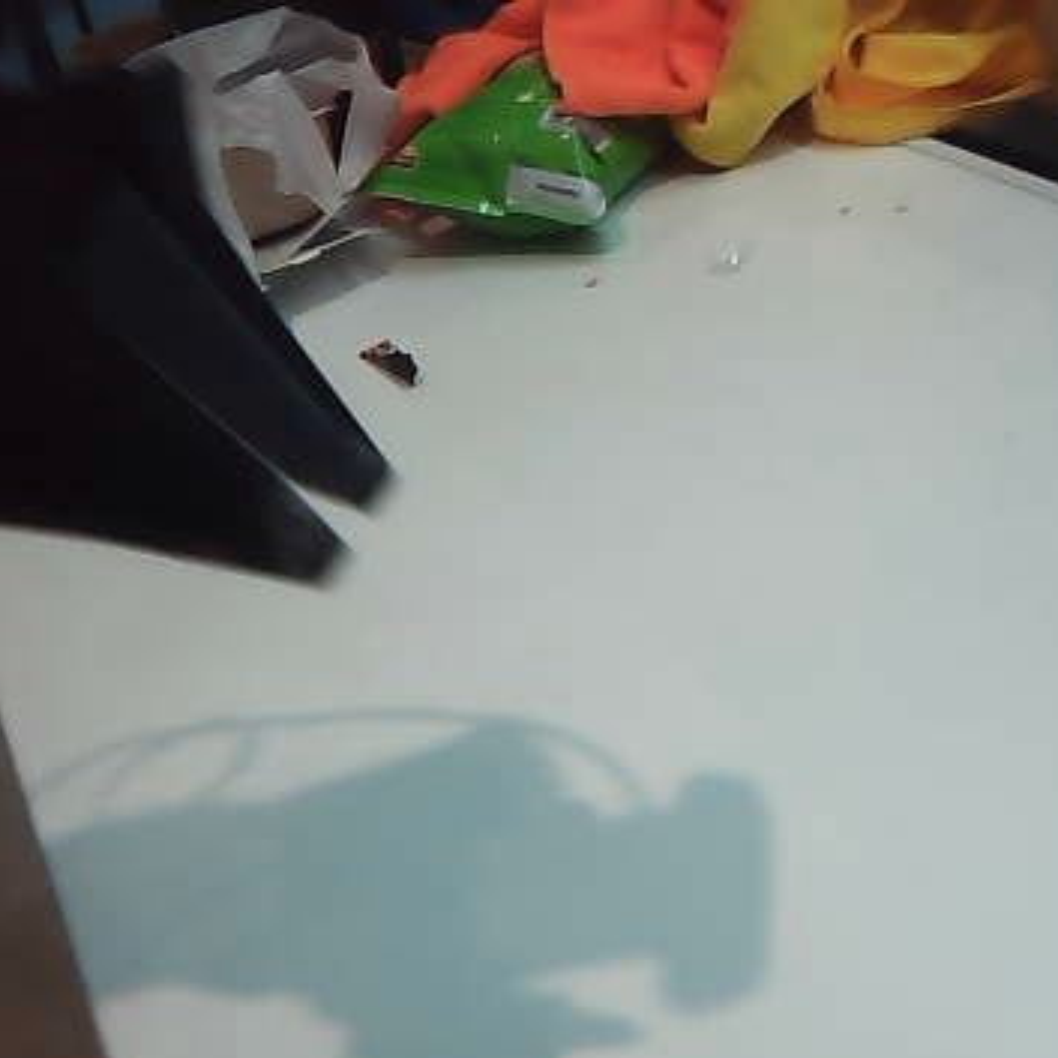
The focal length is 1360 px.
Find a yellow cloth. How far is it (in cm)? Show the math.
Location: (915, 61)
Endpoints: (828, 71), (1047, 71)
Size in pixels = 1047 − 828 = 219 px
True size ≈ 12.1 cm
Depth = focal length × true size / size in pixels = 1360 × 12.1 / 219 = 75.1 cm
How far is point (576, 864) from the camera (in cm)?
42.1
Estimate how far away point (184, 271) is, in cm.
23.6
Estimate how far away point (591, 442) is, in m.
0.600
